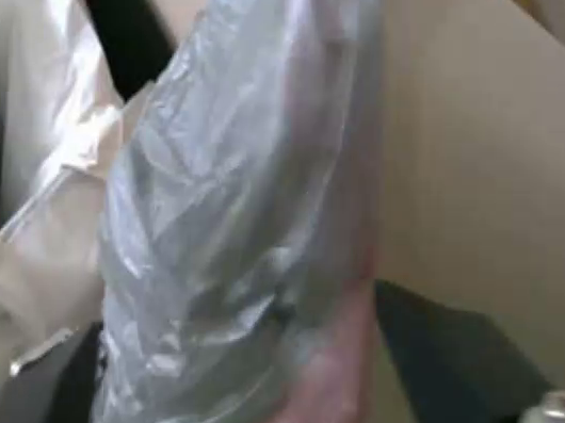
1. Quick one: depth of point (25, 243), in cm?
About 62.2 centimetres
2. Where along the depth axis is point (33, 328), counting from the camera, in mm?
About 528 millimetres
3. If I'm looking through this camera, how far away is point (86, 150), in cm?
About 69.9 centimetres
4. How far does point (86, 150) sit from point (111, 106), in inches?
About 4.1 inches
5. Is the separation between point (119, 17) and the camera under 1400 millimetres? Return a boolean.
True
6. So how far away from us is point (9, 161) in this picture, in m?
About 0.762 metres
